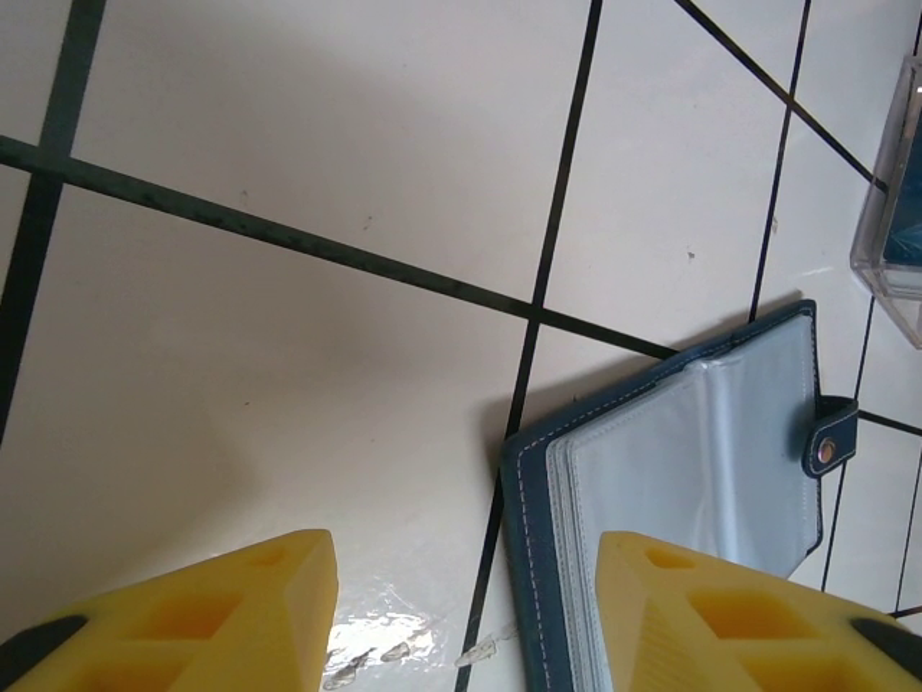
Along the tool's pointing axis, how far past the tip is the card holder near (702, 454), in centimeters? 7.2 cm from the fingertips.
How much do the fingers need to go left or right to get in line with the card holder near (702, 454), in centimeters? Roughly 7.2 cm right for the card holder near (702, 454).
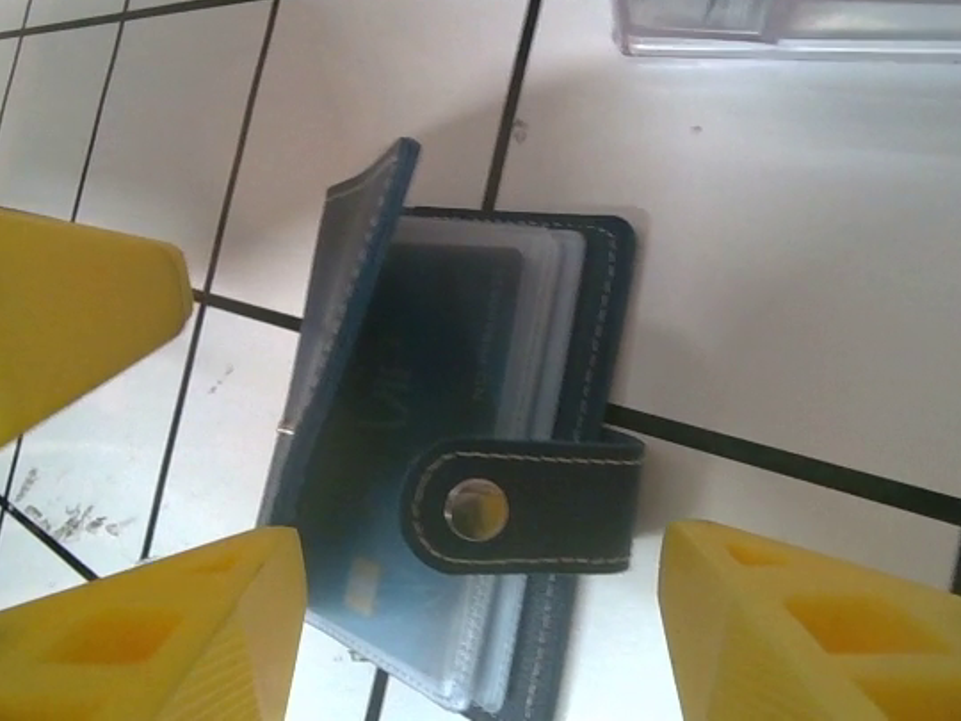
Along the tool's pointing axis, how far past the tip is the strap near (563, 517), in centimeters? 1.5 cm from the fingertips.
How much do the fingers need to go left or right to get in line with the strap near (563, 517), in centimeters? Roughly 1.3 cm right for the strap near (563, 517).
